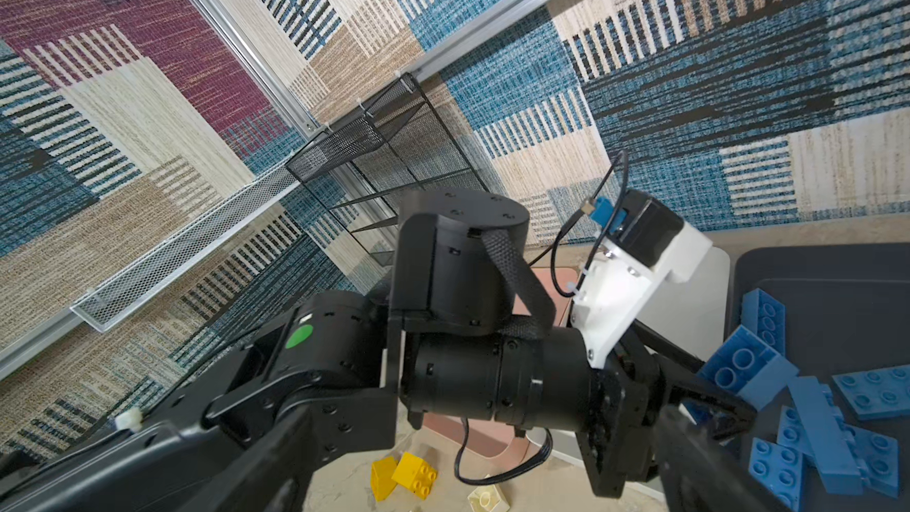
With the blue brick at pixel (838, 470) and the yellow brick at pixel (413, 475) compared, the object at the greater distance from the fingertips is the yellow brick.
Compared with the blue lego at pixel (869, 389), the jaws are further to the left in the image.
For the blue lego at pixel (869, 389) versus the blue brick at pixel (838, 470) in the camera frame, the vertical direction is up.
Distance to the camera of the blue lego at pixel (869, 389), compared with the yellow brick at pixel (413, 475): closer.
